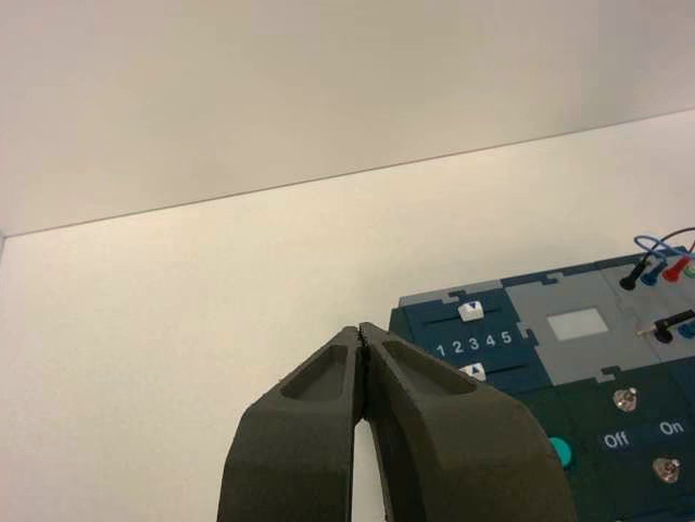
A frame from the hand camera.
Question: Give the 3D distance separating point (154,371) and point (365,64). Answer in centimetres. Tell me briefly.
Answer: About 41.1 centimetres, straight-line.

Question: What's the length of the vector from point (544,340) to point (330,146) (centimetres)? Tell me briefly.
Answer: Best guess: 35.5 centimetres.

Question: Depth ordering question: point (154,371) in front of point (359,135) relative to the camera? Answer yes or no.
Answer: yes

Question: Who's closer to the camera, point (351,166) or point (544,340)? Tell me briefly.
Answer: Point (544,340) sits closer.

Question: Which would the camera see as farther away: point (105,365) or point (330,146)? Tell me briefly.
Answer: That would be point (330,146).

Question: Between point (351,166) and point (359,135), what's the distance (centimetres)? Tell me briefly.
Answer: 5.2 centimetres or so.

